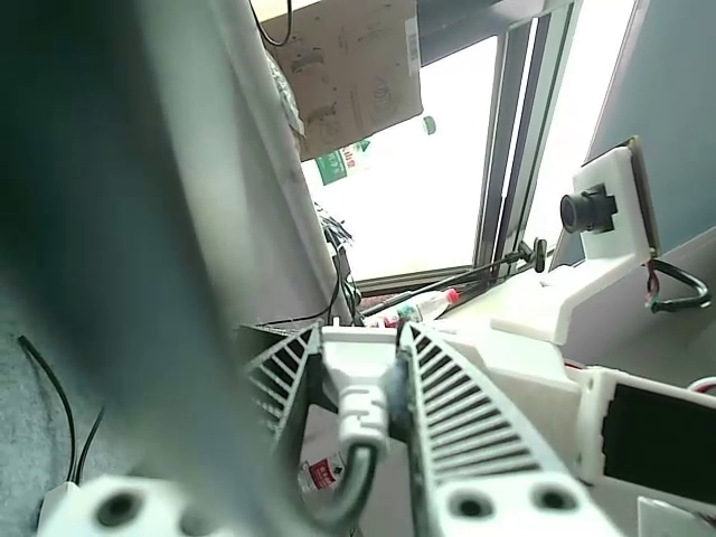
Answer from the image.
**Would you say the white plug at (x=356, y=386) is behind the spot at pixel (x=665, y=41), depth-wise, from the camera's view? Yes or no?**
no

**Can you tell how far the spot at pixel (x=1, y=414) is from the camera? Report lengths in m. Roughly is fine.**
0.29 meters

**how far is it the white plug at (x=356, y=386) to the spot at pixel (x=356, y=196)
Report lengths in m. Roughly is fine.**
0.94 meters

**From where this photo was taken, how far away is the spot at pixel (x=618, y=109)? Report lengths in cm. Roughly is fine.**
92 centimeters

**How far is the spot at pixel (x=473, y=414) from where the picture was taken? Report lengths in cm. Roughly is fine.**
9 centimeters

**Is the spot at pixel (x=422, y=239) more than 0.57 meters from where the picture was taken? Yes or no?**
yes

